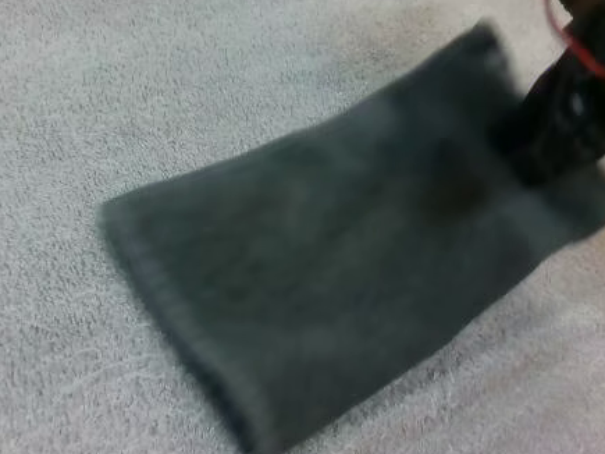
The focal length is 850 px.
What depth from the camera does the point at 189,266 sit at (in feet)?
1.224

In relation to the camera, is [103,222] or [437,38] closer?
[103,222]

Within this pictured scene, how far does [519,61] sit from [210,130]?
252 millimetres

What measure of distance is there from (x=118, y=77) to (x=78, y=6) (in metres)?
0.042

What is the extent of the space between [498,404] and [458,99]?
18.4cm

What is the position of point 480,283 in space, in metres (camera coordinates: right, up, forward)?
(0.095, -0.030, 0.456)

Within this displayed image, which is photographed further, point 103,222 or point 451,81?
point 451,81

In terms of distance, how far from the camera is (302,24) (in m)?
0.483

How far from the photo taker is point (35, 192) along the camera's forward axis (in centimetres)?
35.5

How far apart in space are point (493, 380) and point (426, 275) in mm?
62

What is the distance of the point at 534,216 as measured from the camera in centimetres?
49.6

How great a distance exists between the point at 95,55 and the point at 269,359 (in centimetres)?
16.7

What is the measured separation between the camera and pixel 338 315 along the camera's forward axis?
1.307 ft

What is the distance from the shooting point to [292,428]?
36.1 centimetres

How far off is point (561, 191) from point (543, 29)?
14.3 centimetres

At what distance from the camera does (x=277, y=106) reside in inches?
17.53

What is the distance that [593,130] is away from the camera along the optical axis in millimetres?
401

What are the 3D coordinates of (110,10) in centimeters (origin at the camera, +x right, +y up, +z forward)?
(-9.5, 10.8, 42.0)

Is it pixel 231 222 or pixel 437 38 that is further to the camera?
pixel 437 38

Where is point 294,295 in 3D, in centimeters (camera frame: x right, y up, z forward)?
(-0.4, -3.2, 39.2)

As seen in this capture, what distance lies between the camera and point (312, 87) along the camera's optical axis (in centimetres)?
46.4
